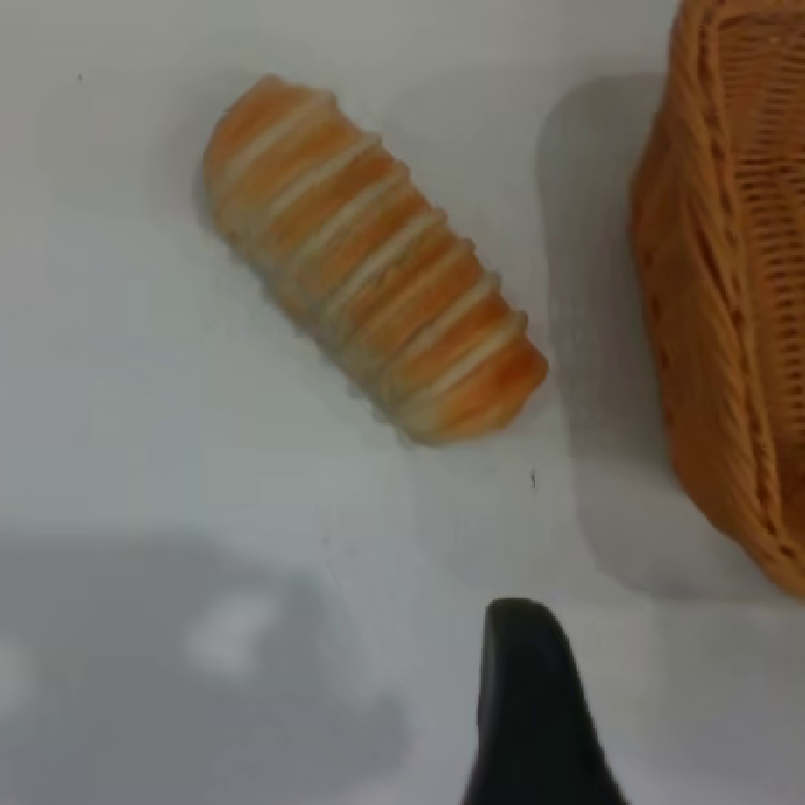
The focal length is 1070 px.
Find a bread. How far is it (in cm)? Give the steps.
Location: (366, 256)
Edge pixels: (231, 107), (505, 425)
Span in the image = sqrt((505 - 231)^2 + (425 - 107)^2) = 420 px
True span: about 14.3 cm
Distance from the camera = focal length * true span / span in the image = 1070 * 14.3 / 420 = 36.4 cm
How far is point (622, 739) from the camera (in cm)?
38.9
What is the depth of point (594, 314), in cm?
41.3
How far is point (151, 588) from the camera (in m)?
0.365
